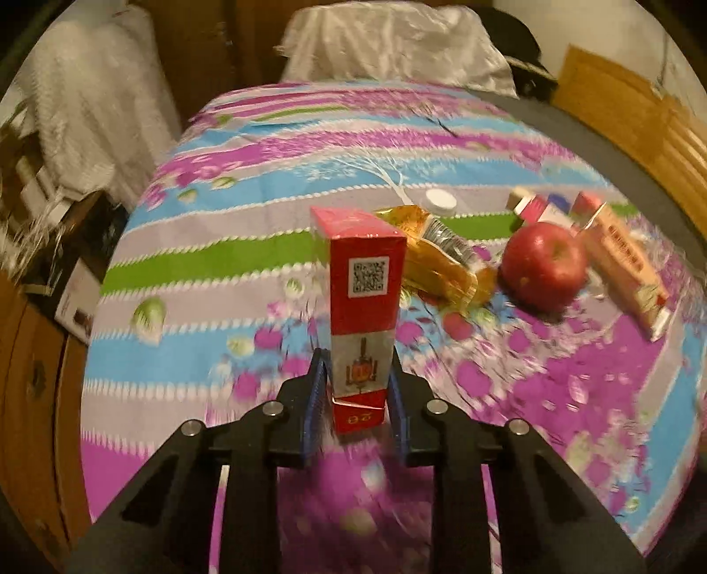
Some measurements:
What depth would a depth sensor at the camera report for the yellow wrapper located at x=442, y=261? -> about 18 centimeters
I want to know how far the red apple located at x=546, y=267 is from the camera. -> about 17 centimeters
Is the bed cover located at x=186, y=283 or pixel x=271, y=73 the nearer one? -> the bed cover located at x=186, y=283
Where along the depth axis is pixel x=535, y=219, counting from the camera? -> about 25 centimeters
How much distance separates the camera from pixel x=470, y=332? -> about 18 centimeters
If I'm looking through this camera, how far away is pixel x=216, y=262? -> about 21 centimeters
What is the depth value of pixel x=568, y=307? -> about 20 centimeters
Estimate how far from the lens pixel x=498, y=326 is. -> about 18 centimeters
